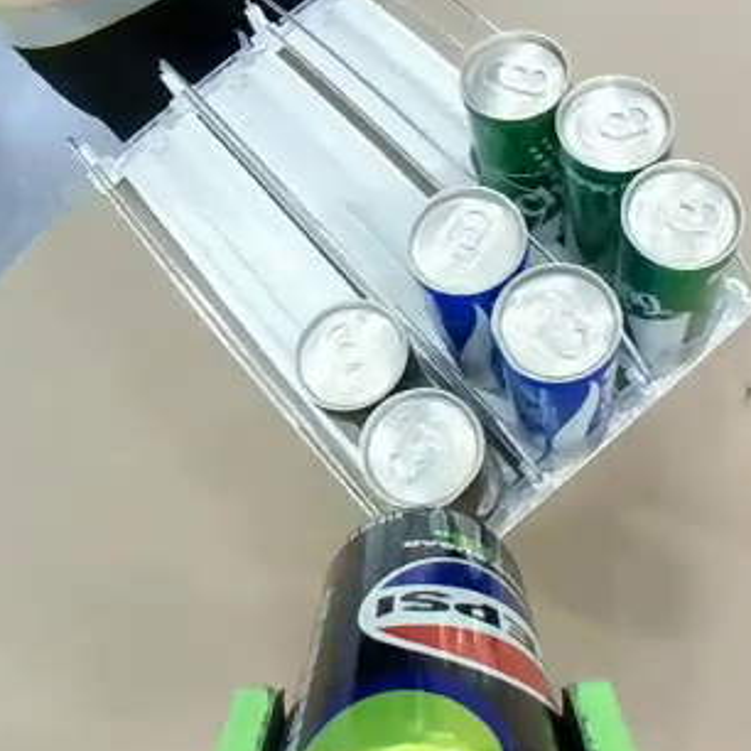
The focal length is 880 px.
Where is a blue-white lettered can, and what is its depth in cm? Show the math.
Location: (558, 312)
Endpoints: (499, 358), (617, 358)
Span in the image = 617 − 499 = 118 px
Real span ≈ 4.7 cm
Depth = focal length × real span / span in the image = 880 × 4.7 / 118 = 35.1 cm
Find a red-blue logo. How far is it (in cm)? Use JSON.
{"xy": [455, 612], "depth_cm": 14.6}
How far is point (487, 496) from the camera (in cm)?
40.8
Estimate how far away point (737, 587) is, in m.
0.450
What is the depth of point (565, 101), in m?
0.372
